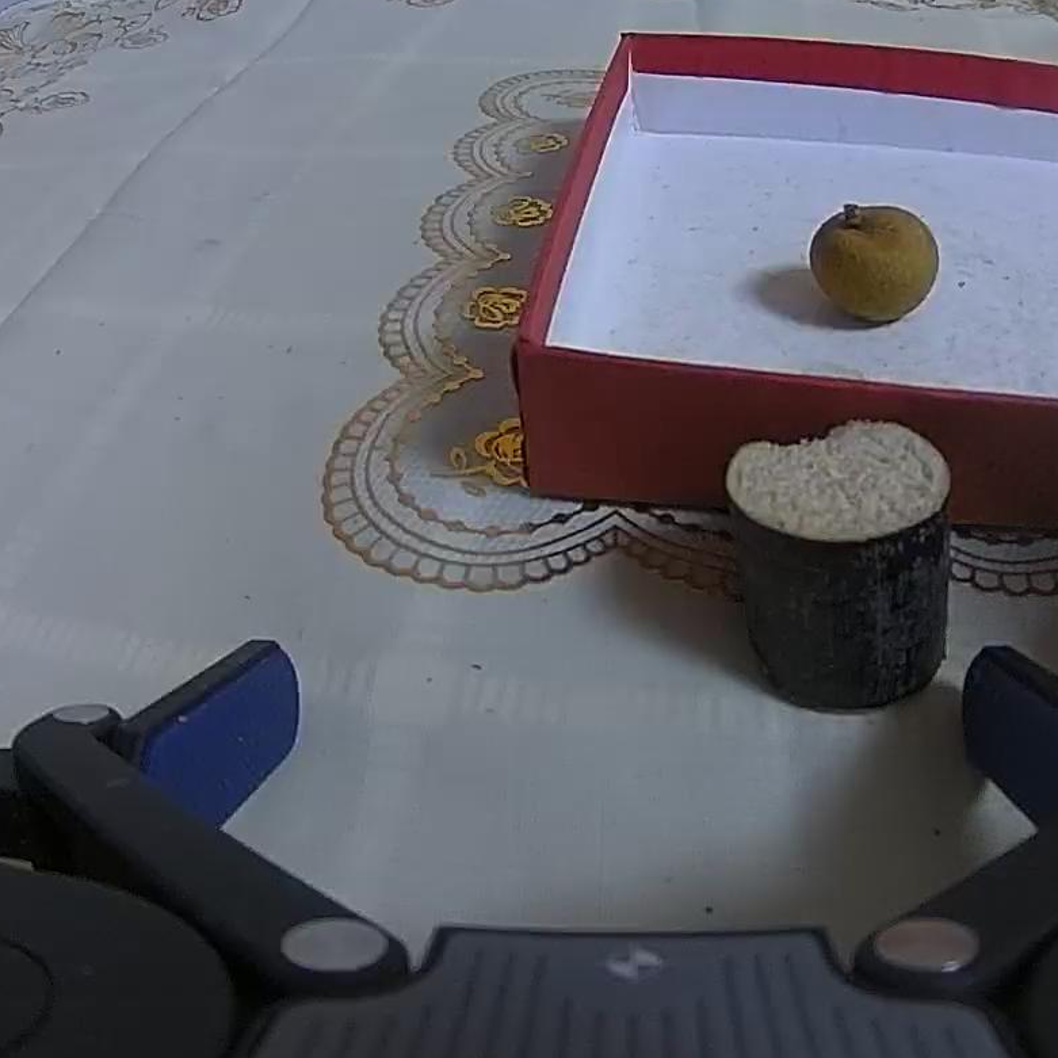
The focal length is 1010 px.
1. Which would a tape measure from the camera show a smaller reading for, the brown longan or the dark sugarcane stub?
the dark sugarcane stub
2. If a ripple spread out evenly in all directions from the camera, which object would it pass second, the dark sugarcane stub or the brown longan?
the brown longan
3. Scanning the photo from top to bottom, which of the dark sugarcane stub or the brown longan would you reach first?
the brown longan
